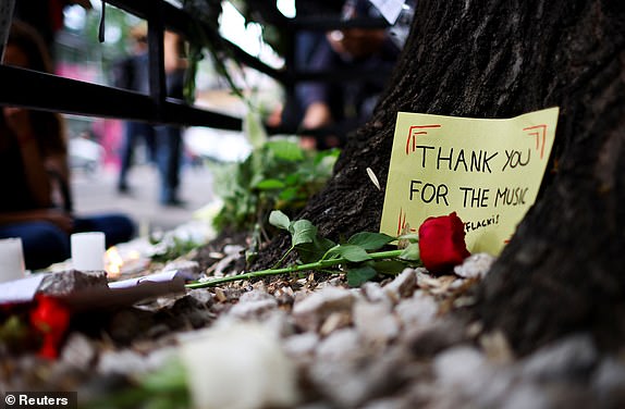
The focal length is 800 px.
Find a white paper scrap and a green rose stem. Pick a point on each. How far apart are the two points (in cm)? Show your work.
White paper scrap: pixel (145, 279), depth ~ 104.9 cm
Green rose stem: pixel (291, 270), depth ~ 103.4 cm
Offset across the image ~ 19.3 cm
Depth offset = 104.9 - 103.4 = 1.5 cm
Distance = sqrt(offset across the image**2 + depth offset**2) = sqrt(19.3**2 + 1.5**2) = 19.4 cm
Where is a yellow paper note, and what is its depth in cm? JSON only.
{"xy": [467, 173], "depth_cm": 105.2}
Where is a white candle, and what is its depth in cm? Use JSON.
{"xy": [88, 251], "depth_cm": 137.7}
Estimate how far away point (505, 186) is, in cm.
99.5
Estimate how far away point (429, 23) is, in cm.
111.2
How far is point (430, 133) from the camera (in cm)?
107.9
